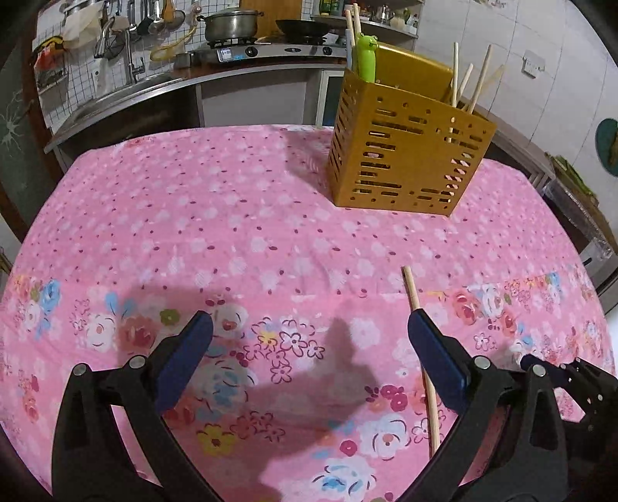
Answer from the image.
Please verify whether the lens is less than 57 cm from the spot at column 502, row 153. no
distance from the spot at column 401, row 358 to the spot at column 448, row 334? Answer in a sentence. I get 5.0 cm.
Report the point-to-point distance between the spot at column 347, row 89 and the spot at column 502, row 153. Tell me briefly. Straight line: 101.8 cm.
Camera distance of the spot at column 198, row 368? Tell me briefly. 12.9 cm or so.
Compare the depth of the spot at column 293, row 246 and the spot at column 320, row 167; which is closer to the camera? Tell me briefly. The spot at column 293, row 246, it seems.
Does the spot at column 401, row 358 or the spot at column 347, row 89 sit farther from the camera? Answer in a sentence. My answer is the spot at column 347, row 89.
Along the viewing direction, how far away is the spot at column 448, row 334? Tell me briefly. 16.2 cm.
